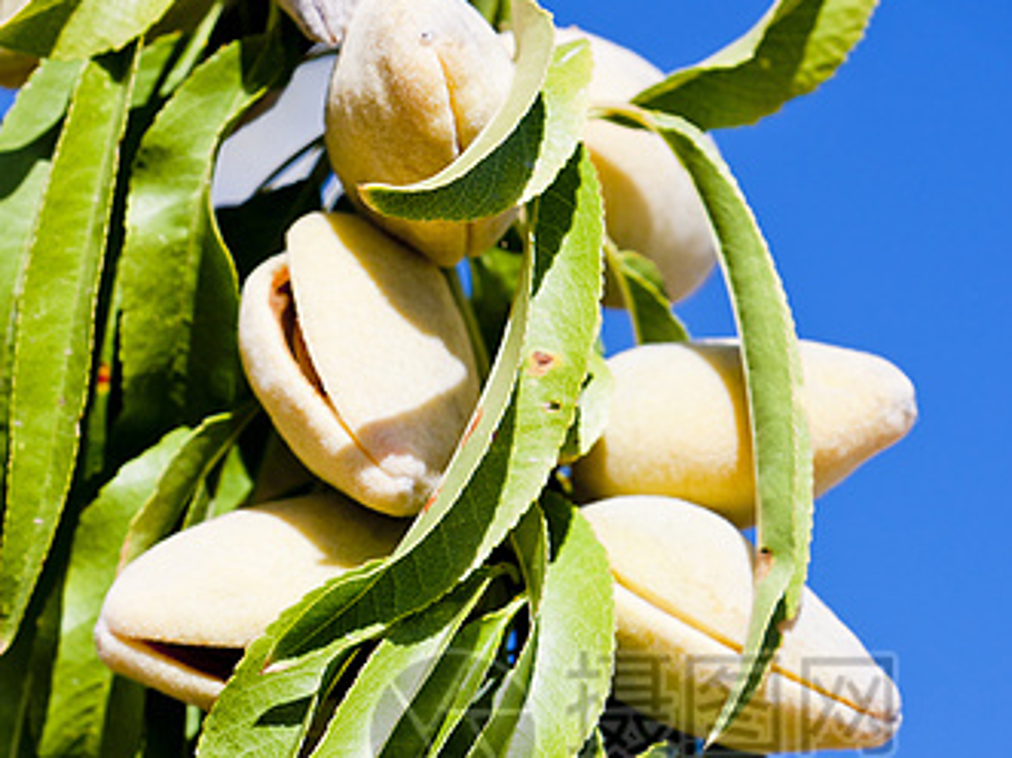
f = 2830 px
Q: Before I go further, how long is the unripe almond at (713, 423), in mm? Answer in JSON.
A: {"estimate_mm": 40}
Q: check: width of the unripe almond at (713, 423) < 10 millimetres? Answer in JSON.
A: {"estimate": false}
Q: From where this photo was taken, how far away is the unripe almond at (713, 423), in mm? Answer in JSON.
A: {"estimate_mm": 327}
